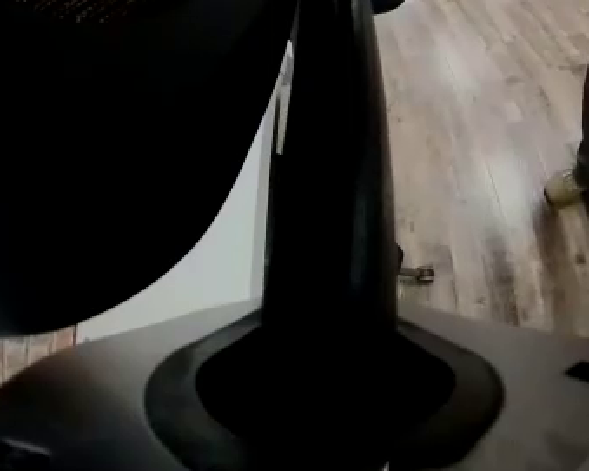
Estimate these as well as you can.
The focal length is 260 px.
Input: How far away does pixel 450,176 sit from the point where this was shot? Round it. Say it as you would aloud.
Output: Ninety-one centimetres.
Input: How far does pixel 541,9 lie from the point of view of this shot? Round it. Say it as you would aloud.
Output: Sixty-six centimetres.
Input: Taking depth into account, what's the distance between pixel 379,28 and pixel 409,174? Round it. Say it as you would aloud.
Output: One hundred four centimetres.
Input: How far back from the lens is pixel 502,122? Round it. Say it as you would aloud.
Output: Eighty centimetres.
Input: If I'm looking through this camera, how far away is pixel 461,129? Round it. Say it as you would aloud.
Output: Ninety centimetres.
